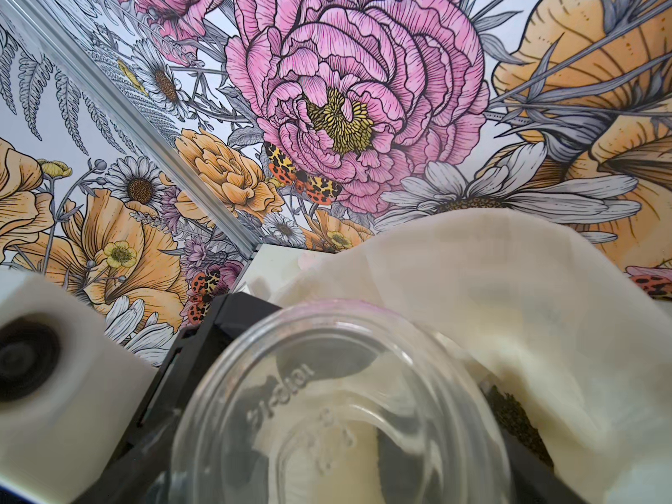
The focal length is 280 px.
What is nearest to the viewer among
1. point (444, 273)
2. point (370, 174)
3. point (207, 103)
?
point (444, 273)

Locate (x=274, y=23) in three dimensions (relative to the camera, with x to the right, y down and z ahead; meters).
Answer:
(-0.071, -0.243, 0.330)

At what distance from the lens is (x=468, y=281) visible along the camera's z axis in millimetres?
242

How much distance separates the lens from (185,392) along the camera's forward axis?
4.40 inches

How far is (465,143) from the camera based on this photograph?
1.130 ft

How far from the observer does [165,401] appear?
0.359 ft

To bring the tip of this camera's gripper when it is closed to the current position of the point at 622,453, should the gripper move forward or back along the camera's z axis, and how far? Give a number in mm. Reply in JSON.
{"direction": "forward", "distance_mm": 71}

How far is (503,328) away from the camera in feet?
0.895

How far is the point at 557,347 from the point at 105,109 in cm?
78.6

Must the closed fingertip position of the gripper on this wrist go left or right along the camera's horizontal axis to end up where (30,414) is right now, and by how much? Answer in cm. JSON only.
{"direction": "left", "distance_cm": 7.6}

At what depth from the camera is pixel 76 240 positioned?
20.89 inches

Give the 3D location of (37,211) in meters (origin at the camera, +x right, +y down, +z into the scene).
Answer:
(-0.534, -0.067, 0.486)

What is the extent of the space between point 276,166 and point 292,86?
16.7 cm

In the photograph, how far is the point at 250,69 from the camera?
1.278 ft

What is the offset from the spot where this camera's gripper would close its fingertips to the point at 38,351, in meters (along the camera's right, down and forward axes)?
(-0.075, -0.030, -0.023)

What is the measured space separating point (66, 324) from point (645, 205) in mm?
473

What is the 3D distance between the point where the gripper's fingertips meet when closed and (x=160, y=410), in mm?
69

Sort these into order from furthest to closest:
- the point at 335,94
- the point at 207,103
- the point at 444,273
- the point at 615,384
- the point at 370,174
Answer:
the point at 207,103 → the point at 370,174 → the point at 335,94 → the point at 444,273 → the point at 615,384

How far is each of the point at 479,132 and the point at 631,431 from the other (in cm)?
27.6

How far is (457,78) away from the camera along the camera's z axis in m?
0.297

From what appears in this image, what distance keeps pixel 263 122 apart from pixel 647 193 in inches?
18.98

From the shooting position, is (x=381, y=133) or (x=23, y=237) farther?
(x=23, y=237)

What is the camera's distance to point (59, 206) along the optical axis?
0.508 m

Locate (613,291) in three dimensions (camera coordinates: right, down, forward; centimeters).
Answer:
(14.8, 2.0, 15.7)

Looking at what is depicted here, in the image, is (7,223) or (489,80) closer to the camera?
(489,80)

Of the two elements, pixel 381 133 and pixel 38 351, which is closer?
pixel 38 351

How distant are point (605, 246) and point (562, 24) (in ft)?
0.868
